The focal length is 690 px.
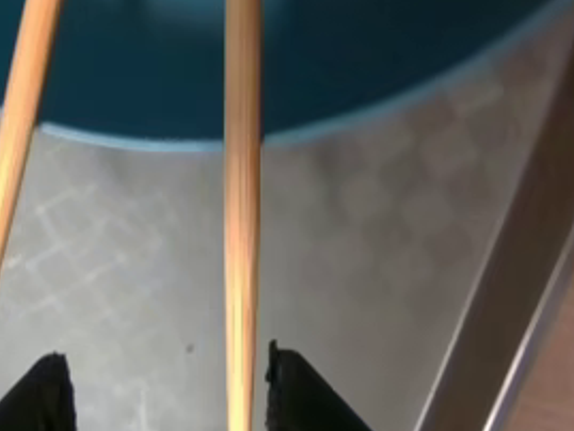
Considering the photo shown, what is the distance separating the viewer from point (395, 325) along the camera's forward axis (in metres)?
0.21

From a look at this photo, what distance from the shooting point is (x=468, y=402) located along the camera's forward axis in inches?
8.57

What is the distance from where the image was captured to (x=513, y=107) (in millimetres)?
193

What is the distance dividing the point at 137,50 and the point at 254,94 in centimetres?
5.1

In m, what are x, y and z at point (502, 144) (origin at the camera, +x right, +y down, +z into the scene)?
(0.056, -0.019, 0.196)

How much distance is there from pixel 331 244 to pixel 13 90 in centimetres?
10.5

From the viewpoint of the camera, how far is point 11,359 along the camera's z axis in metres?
0.21

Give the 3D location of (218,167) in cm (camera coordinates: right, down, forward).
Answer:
(-1.9, -1.3, 19.2)

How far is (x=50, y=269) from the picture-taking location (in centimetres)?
19.8

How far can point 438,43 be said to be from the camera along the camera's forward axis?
0.478 ft

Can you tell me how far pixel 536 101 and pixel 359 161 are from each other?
47 mm

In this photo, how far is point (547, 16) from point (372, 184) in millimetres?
72

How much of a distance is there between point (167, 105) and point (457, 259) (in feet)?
0.32

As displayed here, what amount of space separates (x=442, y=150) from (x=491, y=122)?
0.01m

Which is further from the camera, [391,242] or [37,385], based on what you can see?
[391,242]

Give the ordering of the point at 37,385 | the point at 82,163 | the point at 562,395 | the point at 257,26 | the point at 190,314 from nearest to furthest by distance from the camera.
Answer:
the point at 37,385, the point at 257,26, the point at 82,163, the point at 190,314, the point at 562,395

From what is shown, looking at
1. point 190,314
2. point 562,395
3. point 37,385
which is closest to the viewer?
point 37,385

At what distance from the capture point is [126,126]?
0.14 meters

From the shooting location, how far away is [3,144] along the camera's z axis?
0.13 m

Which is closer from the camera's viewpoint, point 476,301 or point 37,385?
point 37,385

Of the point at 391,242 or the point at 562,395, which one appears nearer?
the point at 391,242

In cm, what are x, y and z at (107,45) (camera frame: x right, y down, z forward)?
(-4.4, -4.2, 16.5)

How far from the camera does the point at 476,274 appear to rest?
0.688 feet
